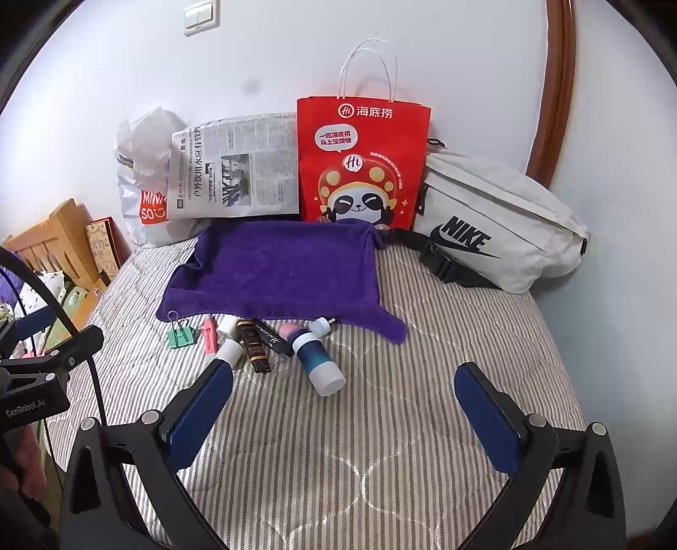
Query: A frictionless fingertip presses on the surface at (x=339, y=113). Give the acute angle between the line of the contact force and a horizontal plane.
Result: 2 degrees
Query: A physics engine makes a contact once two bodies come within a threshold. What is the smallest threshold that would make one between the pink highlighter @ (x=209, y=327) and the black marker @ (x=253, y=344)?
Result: 1.5 inches
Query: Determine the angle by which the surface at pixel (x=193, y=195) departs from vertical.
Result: 42 degrees
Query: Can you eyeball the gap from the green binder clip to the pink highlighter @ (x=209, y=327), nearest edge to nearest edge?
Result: 0.6 inches
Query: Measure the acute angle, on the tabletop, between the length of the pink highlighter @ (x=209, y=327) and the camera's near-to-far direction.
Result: 18 degrees
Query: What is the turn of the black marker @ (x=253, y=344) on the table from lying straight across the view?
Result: 61 degrees
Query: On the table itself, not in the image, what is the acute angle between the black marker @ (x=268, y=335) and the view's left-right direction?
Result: 42 degrees
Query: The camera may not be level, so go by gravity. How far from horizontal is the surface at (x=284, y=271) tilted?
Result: 1 degree
